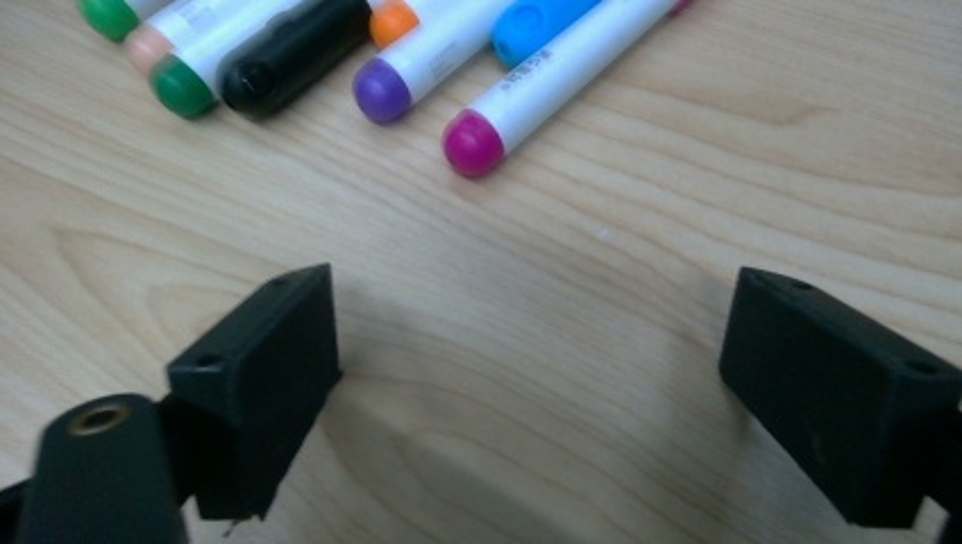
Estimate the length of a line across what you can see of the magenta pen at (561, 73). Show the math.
True span ~ 1.4 cm
Opposite edges: (541, 50), (577, 91)
Span in the image = sqrt((577 - 541)**2 + (91 - 50)**2) = 55 px
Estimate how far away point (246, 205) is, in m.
0.122
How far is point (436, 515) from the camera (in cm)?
9.0
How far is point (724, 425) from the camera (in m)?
0.097
